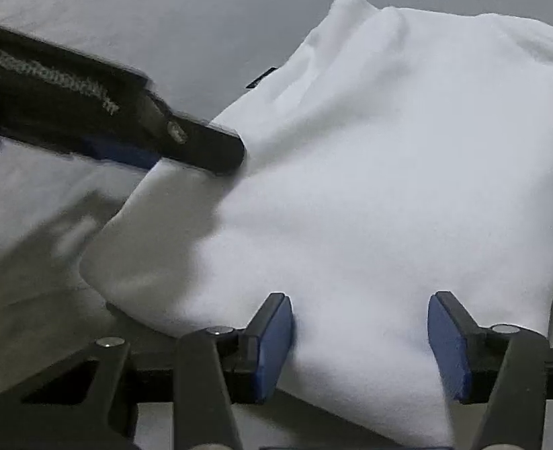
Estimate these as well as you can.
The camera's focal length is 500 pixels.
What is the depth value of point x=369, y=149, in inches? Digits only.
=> 7.5
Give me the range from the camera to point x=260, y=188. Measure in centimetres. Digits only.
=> 18.6
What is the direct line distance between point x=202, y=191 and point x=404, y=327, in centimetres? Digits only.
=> 8.9
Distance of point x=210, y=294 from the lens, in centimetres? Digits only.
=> 16.5
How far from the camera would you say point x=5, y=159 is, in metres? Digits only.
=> 0.292
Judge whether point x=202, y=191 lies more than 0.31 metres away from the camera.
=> No
